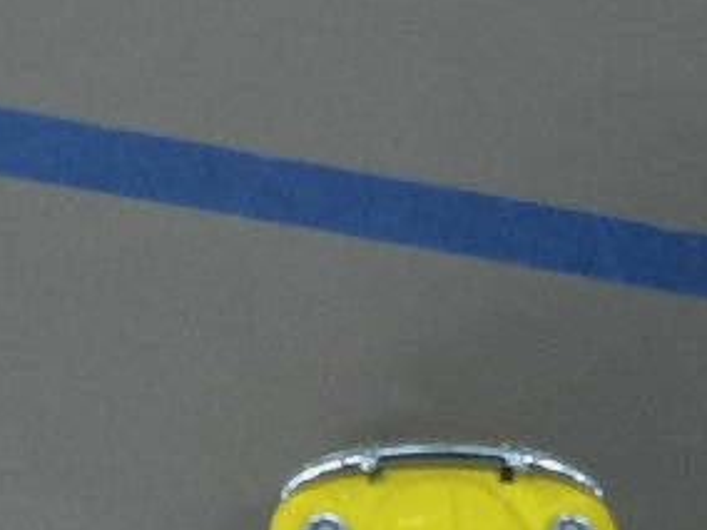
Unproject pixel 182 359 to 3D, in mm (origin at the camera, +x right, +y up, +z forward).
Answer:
(-26, -14, 176)

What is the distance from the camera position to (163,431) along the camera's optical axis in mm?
176

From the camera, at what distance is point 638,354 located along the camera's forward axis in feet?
0.601

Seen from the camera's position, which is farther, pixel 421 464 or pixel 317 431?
pixel 317 431

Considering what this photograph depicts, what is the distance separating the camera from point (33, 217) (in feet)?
0.568

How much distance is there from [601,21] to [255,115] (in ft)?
0.186

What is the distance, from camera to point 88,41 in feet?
0.567

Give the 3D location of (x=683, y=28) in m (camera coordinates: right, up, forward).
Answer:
(0.053, 0.038, 0.182)

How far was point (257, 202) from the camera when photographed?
17.6 cm

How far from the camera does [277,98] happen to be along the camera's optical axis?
176 mm

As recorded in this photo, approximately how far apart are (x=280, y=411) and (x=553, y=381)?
0.043m

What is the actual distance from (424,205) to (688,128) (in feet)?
0.145

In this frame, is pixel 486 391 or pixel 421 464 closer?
pixel 421 464

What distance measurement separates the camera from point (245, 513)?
17.8cm

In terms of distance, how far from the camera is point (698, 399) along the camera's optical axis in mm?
184

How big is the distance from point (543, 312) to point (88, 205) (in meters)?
0.072

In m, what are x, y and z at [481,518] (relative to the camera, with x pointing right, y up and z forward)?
(0.016, -0.031, 0.144)

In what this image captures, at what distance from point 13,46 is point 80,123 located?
0.015m

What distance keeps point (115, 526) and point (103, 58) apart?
0.070 meters

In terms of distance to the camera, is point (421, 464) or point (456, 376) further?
point (456, 376)

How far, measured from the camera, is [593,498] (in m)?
0.151
